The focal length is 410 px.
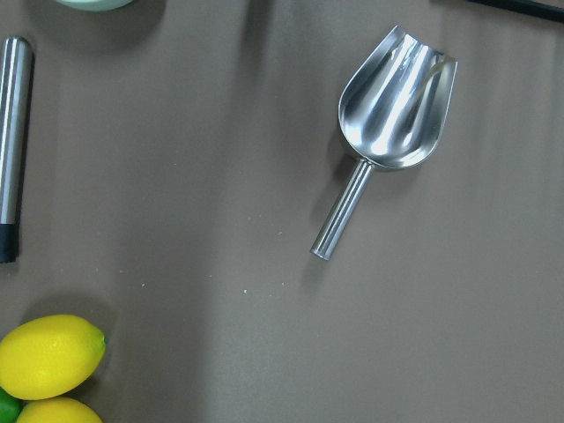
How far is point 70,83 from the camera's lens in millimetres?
391

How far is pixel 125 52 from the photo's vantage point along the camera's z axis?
1.292 feet

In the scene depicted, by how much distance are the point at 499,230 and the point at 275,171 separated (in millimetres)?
236

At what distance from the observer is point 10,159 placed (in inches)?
14.58

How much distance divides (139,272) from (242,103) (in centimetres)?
19.3

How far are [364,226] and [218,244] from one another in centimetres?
14.5

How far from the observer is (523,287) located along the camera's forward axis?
16.38 inches

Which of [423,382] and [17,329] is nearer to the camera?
[17,329]

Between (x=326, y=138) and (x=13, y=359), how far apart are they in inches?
13.11

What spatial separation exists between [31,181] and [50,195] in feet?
0.073

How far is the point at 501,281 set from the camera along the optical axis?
1.361ft

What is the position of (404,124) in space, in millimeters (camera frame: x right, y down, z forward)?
(115, -82, 389)

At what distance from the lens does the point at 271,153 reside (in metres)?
0.401

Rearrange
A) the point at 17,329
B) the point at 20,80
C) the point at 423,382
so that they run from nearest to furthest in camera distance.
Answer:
the point at 17,329
the point at 20,80
the point at 423,382

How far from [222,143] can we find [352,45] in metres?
0.163

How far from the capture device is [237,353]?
39.9 centimetres

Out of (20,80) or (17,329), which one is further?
(20,80)

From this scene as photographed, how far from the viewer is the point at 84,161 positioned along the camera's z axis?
1.283ft

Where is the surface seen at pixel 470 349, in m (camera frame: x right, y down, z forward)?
(0.190, 0.141, 0.413)

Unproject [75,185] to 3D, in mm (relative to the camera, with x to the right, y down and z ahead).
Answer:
(-199, -24, 390)

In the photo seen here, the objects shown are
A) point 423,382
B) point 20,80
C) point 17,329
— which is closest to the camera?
point 17,329

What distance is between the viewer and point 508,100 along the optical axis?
1.365 feet
